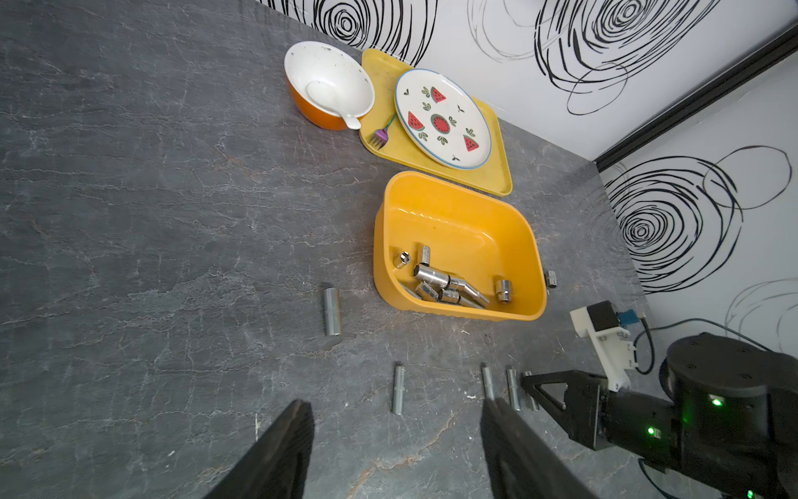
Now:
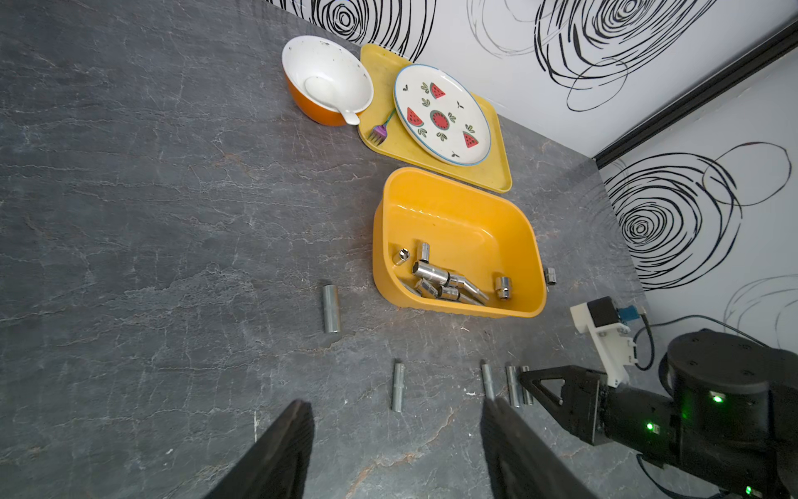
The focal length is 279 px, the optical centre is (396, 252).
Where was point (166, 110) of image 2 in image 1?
[170, 115]
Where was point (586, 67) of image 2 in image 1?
[586, 72]
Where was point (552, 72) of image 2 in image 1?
[553, 77]
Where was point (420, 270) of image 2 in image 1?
[421, 273]
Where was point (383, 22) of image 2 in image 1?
[384, 27]
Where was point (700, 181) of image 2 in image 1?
[700, 184]
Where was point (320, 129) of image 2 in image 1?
[322, 133]
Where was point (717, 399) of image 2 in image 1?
[716, 403]
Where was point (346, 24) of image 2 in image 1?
[347, 29]
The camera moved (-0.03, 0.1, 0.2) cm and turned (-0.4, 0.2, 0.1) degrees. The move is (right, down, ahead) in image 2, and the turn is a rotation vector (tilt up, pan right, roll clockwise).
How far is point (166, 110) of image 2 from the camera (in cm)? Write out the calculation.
Match in image 1: (170, 115)
Lens distortion: small, but non-square pixels can throw off triangulation
Depth by eye ≈ 30.6 cm
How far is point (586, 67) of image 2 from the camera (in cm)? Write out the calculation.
Match in image 1: (586, 72)
Lens distortion: small, but non-square pixels can throw off triangulation
Depth by eye ≈ 58.5 cm
